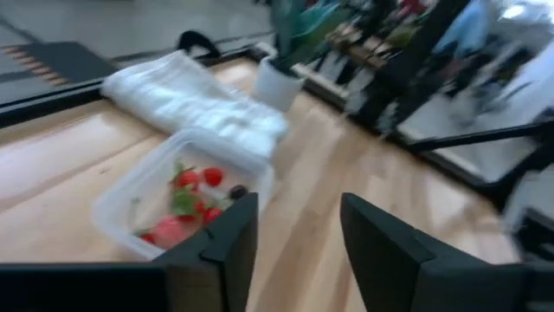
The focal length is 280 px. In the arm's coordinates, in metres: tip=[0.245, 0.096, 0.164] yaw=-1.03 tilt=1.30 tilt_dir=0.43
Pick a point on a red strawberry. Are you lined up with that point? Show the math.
Red strawberry: pixel (212, 173)
Spot straight below the gripper: below the image
Error right in the image ≈ -0.033 m
Error up in the image ≈ 0.190 m
Image right, in the arm's axes = (cos(yaw), sin(yaw)) = (cos(-1.03), sin(-1.03)) = (0.515, -0.857)
Image up, in the arm's axes = (-sin(yaw), cos(yaw)) = (0.857, 0.515)
Move = error right · image right + error up · image up = -0.033 · (0.515, -0.857) + 0.190 · (0.857, 0.515) = (0.146, 0.126) m
Target = tip + move = (0.245, 0.096) + (0.146, 0.126) = (0.391, 0.222) m
Length of the move = √(0.146² + 0.126²) = 0.193 m
Lined up (within 0.02 m)? 0.193 ≥ 0.02, so no
